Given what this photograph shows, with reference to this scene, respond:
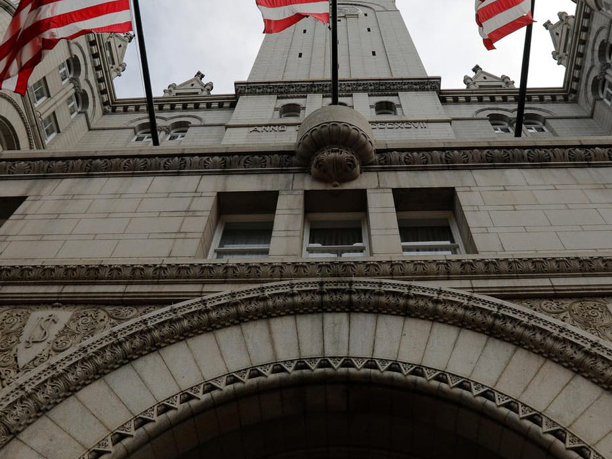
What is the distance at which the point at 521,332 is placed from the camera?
8067 mm

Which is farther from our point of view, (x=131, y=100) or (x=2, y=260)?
(x=131, y=100)

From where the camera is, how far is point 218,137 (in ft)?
87.9

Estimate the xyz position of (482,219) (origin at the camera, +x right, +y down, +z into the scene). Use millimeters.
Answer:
(3175, -175, 10687)

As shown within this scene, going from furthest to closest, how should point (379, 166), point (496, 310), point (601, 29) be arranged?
1. point (601, 29)
2. point (379, 166)
3. point (496, 310)

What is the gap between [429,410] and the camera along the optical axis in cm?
779

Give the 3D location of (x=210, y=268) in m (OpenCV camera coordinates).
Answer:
(-1.50, 0.62, 9.54)

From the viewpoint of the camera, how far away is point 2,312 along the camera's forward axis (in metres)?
9.28

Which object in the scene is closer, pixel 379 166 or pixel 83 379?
pixel 83 379

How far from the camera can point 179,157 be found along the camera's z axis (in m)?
12.8

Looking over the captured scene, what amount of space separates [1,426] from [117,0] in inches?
358

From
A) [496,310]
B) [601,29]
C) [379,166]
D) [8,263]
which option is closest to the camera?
[496,310]

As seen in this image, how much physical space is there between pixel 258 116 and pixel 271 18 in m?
14.5

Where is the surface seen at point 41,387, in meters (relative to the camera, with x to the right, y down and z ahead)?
(-3.35, 2.01, 7.80)

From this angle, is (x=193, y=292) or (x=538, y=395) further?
(x=193, y=292)

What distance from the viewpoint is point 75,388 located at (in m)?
7.92

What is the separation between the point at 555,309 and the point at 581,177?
166 inches

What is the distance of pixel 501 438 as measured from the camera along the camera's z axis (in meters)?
7.42

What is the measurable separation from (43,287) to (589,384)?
803 centimetres

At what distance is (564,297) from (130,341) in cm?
625

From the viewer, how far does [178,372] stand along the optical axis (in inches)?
317

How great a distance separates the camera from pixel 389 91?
28840mm

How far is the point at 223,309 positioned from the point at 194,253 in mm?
2005
